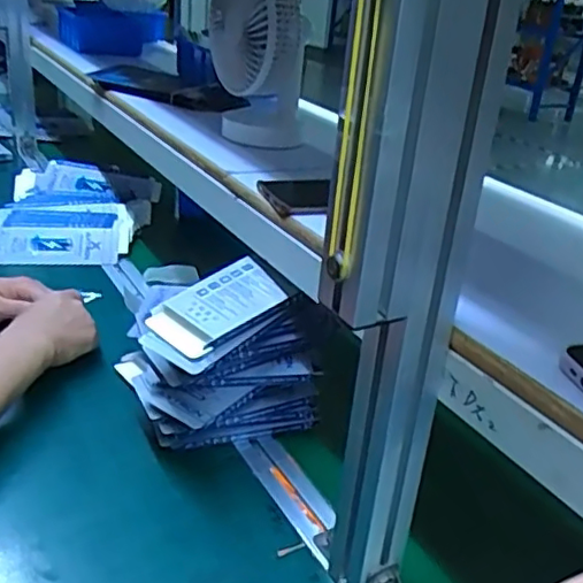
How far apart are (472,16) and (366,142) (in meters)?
0.081

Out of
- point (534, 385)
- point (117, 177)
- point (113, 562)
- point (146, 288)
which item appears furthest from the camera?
point (117, 177)

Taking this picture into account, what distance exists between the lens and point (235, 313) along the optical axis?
61.1cm

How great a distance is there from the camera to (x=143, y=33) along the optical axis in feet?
4.730

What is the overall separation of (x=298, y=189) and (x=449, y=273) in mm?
281

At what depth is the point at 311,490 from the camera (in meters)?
0.632

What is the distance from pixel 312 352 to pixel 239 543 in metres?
0.192

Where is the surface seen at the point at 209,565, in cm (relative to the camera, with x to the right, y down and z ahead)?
(-6.3, 21.4, 54.1)

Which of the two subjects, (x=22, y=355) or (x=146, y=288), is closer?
(x=22, y=355)

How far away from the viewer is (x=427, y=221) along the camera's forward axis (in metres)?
0.384

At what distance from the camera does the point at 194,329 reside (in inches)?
23.60

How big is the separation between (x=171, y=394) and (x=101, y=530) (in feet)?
0.416

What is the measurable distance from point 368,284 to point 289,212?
0.230 metres

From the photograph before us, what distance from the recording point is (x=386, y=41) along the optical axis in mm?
325

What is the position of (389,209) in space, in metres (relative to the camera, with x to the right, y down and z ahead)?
(0.053, -0.044, 0.369)

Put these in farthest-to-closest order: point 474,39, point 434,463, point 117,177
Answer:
1. point 117,177
2. point 434,463
3. point 474,39

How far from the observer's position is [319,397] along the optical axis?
70.4cm

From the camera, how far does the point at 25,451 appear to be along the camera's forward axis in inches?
25.63

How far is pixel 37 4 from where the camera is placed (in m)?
1.937

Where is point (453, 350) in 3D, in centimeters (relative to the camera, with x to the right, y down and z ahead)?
(10.4, 3.8, 43.4)

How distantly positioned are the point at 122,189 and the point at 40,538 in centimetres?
73.0

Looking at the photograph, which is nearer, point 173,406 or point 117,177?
point 173,406

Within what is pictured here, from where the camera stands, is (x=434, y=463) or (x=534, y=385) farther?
(x=434, y=463)
